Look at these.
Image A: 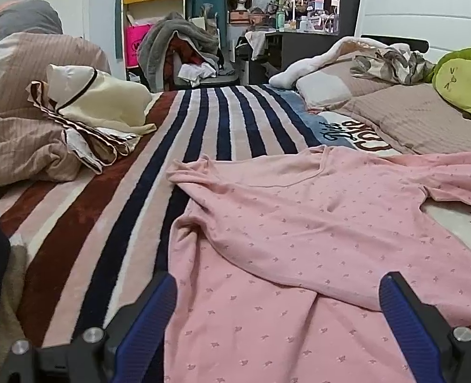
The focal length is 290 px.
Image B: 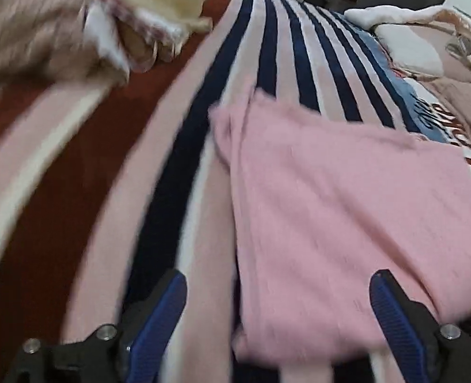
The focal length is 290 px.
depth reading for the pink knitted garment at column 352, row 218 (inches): 9
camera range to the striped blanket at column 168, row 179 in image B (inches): 9
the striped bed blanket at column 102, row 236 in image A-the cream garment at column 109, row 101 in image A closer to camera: striped bed blanket
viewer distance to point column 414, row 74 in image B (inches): 24
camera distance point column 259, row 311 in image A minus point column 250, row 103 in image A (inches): -30
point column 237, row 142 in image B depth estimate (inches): 10
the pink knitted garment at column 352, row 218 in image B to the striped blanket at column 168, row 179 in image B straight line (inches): 6
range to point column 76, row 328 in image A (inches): 9
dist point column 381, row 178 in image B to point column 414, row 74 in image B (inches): 22
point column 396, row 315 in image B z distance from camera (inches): 3
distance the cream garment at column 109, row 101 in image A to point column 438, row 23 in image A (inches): 45
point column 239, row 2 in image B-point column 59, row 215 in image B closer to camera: point column 59, row 215 in image B
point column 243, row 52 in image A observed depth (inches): 96
